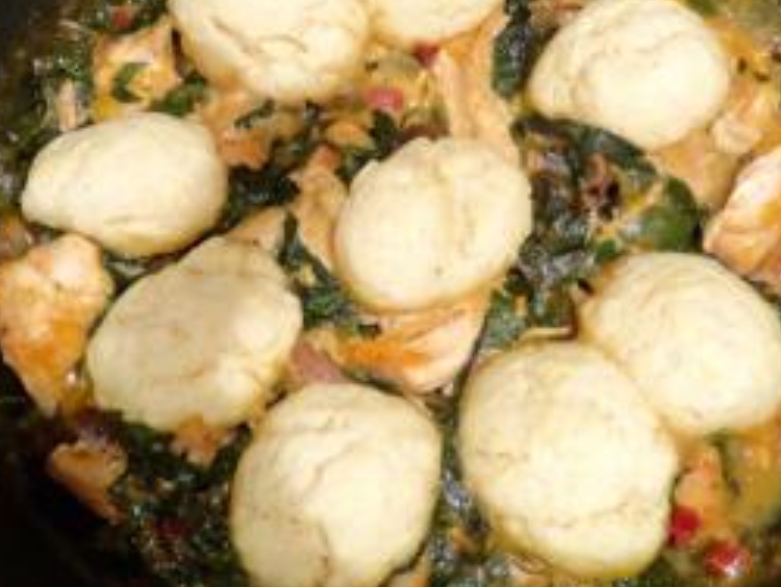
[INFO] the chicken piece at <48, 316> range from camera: 53.6 cm
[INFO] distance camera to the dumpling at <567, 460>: 49.4 cm
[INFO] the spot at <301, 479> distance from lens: 49.5 cm
